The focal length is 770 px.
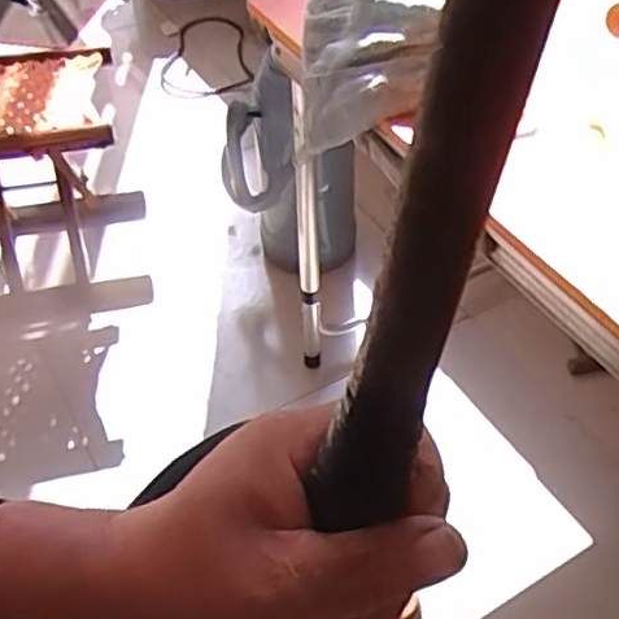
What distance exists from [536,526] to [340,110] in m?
0.606

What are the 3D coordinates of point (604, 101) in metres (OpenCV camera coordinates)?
(0.249, -0.174, 0.640)

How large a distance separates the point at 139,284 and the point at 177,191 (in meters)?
0.421

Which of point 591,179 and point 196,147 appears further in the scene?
point 196,147

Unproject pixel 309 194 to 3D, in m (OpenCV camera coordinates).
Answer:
(0.002, -0.139, 0.947)

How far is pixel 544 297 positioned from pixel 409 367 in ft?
1.213

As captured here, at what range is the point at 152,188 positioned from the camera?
5.464ft

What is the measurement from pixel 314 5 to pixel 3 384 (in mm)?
756

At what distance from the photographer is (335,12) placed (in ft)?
2.243

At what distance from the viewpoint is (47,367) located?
3.935ft

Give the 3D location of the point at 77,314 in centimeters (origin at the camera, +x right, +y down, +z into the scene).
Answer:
(-36.9, 1.0, 127.6)

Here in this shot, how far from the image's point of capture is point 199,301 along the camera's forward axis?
1660mm

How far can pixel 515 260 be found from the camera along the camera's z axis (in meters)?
0.556

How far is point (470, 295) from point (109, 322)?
57.6 cm

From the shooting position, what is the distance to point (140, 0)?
7.000 feet

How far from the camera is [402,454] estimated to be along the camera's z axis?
22.7cm

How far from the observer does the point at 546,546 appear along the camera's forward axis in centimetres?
95.1

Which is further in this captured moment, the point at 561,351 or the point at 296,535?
the point at 561,351

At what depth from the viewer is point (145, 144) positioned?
166.6cm

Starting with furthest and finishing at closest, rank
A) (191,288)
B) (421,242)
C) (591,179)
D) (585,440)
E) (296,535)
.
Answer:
(191,288)
(585,440)
(591,179)
(296,535)
(421,242)

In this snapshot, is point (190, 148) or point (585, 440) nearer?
point (585, 440)

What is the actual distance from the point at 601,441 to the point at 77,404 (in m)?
0.768

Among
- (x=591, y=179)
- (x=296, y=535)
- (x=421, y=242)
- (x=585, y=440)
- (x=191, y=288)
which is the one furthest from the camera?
(x=191, y=288)
